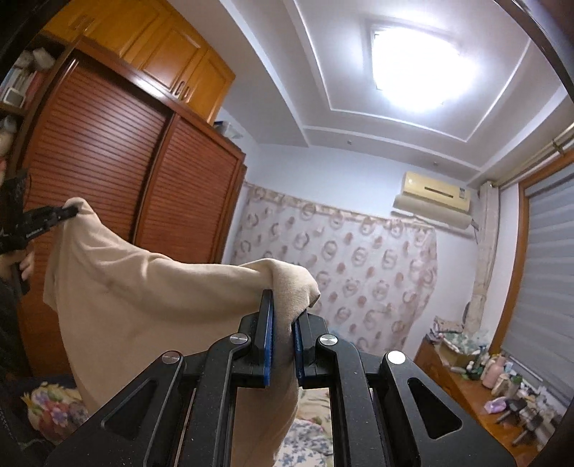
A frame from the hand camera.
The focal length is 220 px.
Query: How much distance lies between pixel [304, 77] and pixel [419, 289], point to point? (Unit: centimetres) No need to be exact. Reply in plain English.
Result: The distance separating pixel [304, 77] and pixel [419, 289] is roughly 220 cm.
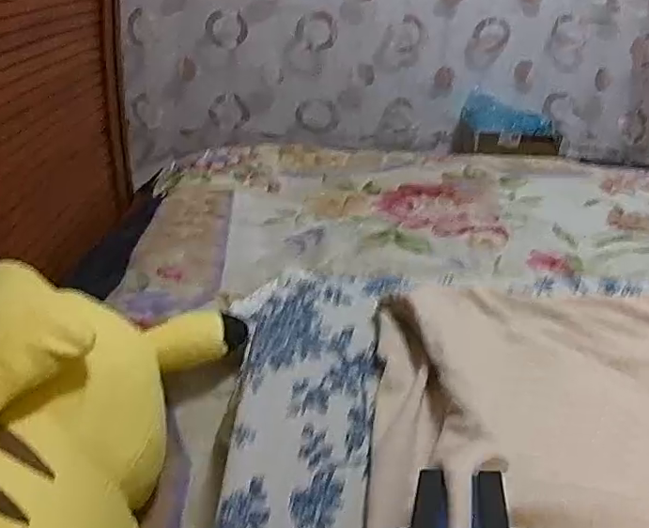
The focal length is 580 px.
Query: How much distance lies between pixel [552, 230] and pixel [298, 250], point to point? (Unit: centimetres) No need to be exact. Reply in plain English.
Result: The distance separating pixel [552, 230] and pixel [298, 250] is roughly 53 cm.
